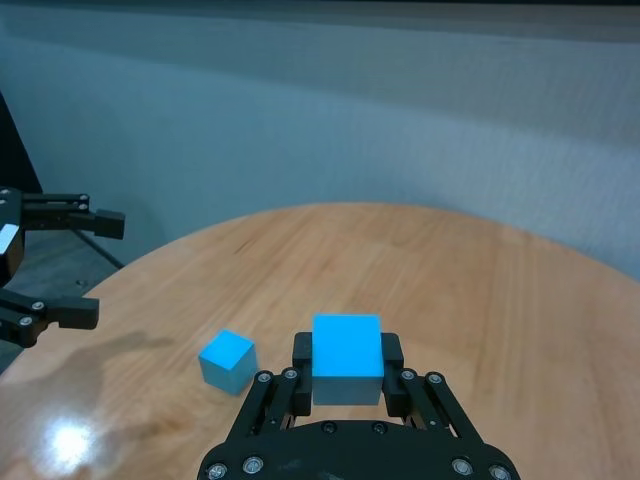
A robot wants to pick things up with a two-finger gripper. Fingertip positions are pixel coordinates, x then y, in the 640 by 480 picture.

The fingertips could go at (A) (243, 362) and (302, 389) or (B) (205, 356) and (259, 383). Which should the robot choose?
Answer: B

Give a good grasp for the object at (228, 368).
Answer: [[192, 353], [282, 368]]

